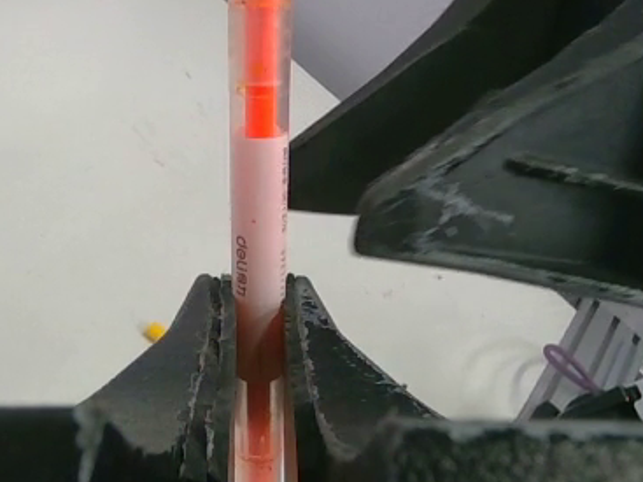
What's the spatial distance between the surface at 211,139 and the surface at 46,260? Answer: 24.0cm
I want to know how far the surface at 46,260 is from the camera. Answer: 54.1cm
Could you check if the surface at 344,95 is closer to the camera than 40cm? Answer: no
